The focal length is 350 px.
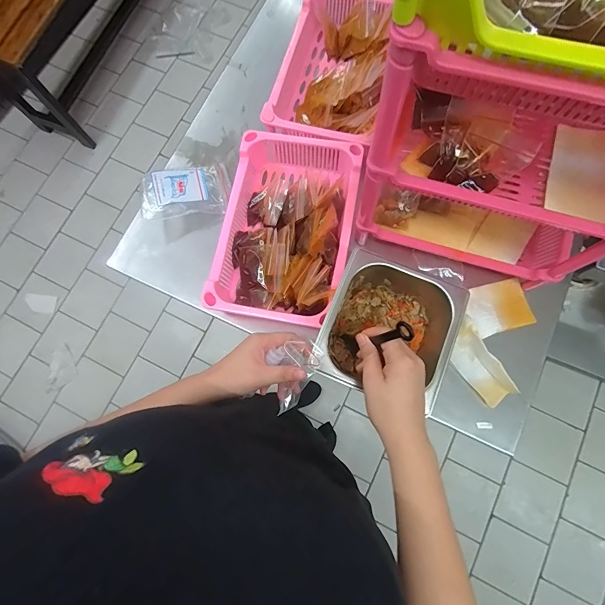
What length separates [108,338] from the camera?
4.724ft

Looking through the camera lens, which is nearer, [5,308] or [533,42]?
[533,42]

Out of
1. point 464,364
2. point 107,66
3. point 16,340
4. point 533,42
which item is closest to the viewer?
point 533,42

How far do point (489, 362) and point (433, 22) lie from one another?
1.396 feet

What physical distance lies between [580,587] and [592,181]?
1479 millimetres

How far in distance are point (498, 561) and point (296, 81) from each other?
1.579 m

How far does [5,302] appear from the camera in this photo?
4.918 ft

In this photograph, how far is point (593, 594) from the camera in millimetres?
1188

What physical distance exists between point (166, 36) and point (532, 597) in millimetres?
2932

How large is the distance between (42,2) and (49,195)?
72.0 cm

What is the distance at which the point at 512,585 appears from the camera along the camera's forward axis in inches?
47.13

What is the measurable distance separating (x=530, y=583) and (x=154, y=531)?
1.388m

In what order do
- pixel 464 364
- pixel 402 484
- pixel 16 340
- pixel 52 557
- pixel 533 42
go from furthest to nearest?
pixel 16 340
pixel 464 364
pixel 52 557
pixel 402 484
pixel 533 42

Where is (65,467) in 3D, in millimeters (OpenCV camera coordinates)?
(-145, 101, 214)

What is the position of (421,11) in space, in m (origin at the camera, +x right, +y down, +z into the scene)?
(0.079, -0.194, 0.234)

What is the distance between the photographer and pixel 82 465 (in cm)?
21.8

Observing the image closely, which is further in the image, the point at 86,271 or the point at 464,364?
the point at 86,271

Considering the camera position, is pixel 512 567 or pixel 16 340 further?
pixel 16 340

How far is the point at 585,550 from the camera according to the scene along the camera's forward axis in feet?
3.923

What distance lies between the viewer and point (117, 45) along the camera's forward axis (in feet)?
5.920

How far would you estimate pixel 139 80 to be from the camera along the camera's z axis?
68.75 inches

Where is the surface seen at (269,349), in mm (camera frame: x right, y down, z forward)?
(-40, 57, 426)

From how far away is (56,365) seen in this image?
143.4 cm
